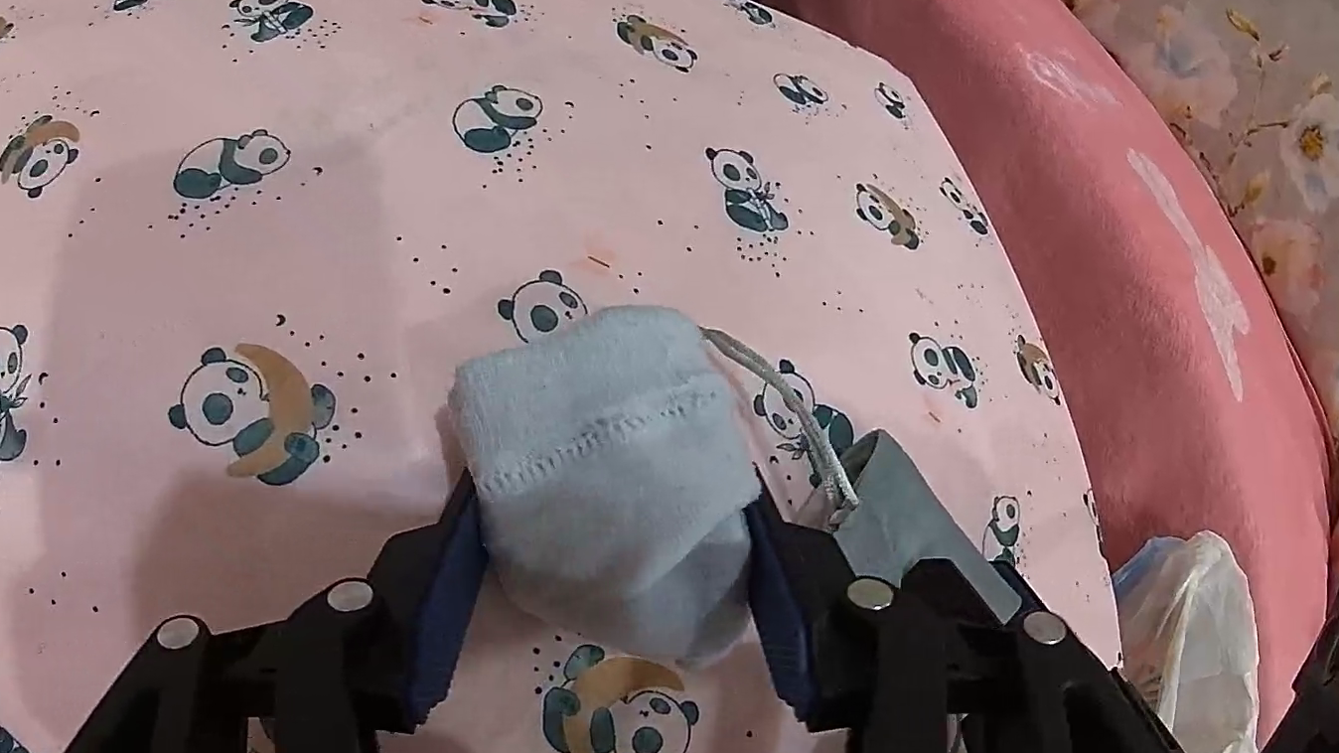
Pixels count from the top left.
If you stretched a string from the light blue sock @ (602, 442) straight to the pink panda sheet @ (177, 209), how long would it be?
4.9 inches.
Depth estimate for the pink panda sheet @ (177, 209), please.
5.0 inches.
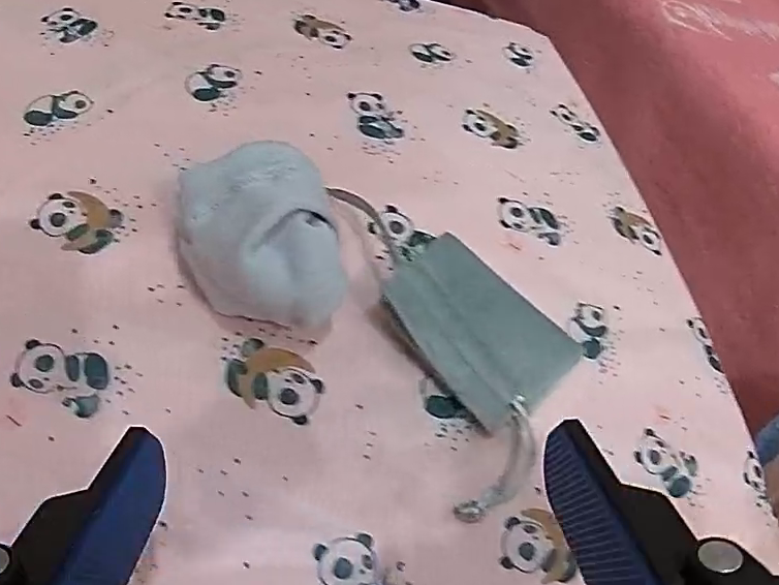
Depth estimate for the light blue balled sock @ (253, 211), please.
8.1 inches.
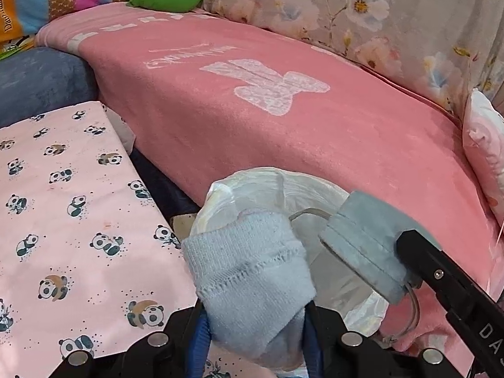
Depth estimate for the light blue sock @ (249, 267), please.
3.7 inches.
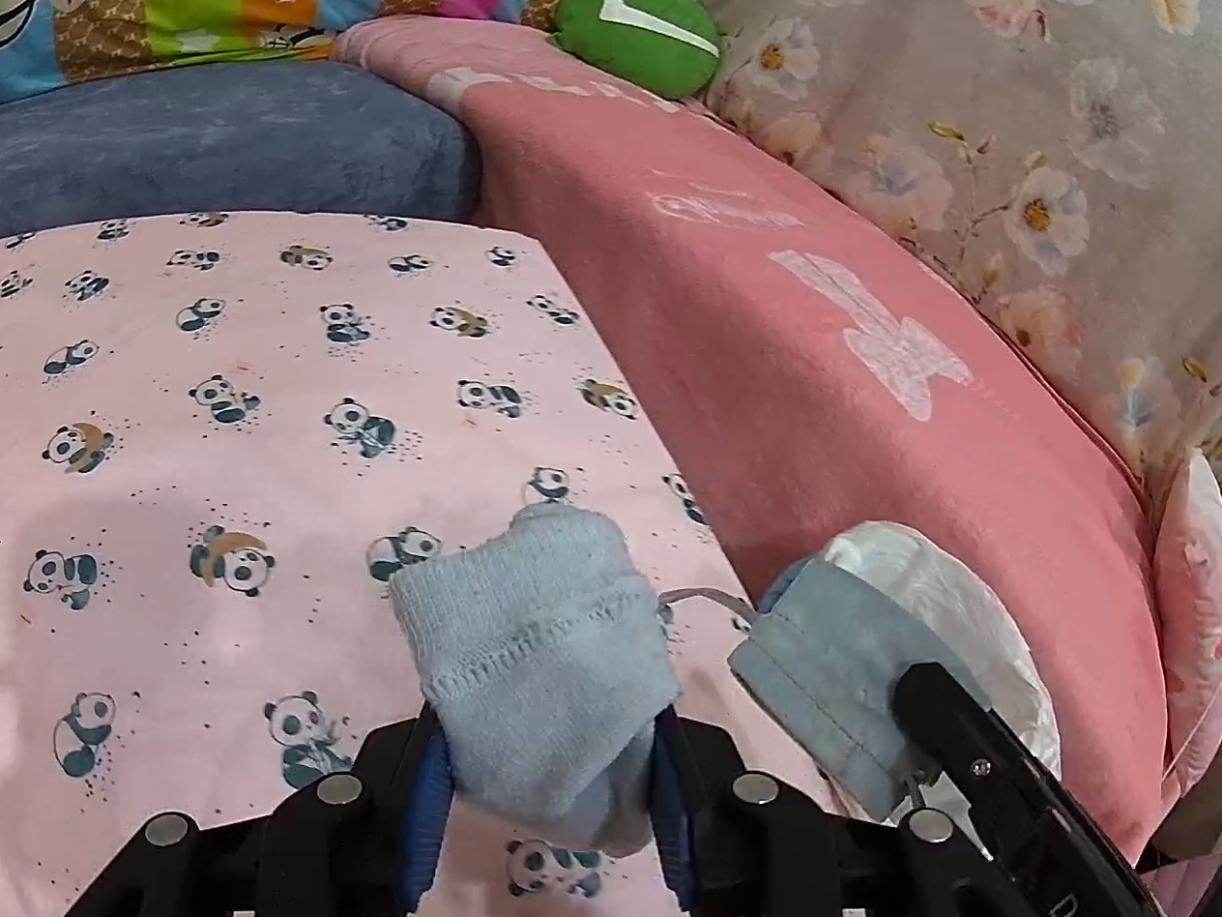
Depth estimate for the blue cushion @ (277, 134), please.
19.7 inches.
